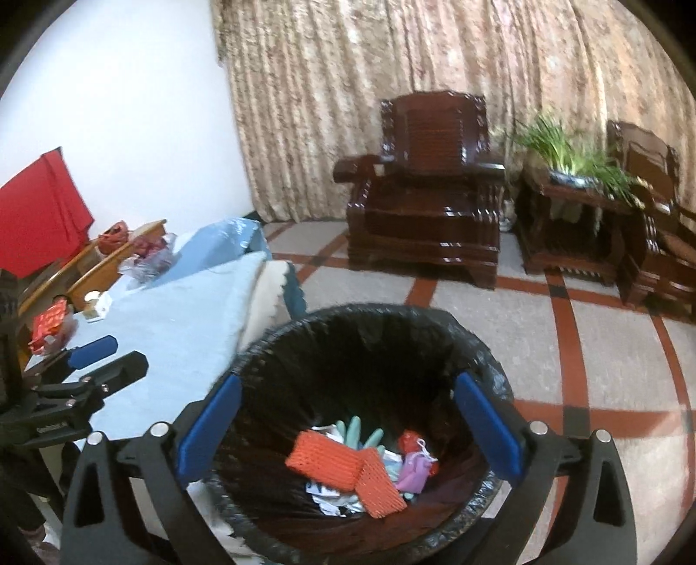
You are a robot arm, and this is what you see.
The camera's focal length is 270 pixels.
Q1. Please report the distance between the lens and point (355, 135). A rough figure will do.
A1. 184 cm

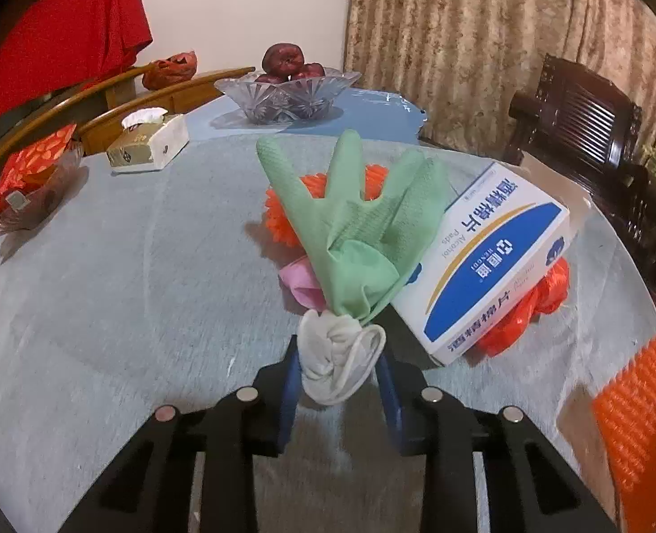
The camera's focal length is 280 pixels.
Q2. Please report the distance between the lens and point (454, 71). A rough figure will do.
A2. 142 cm

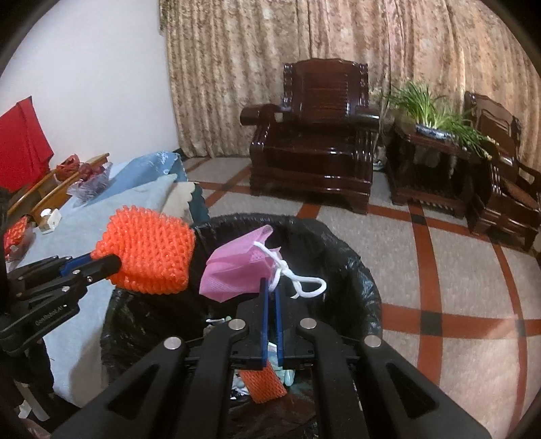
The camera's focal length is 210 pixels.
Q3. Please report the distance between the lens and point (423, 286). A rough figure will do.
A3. 72 cm

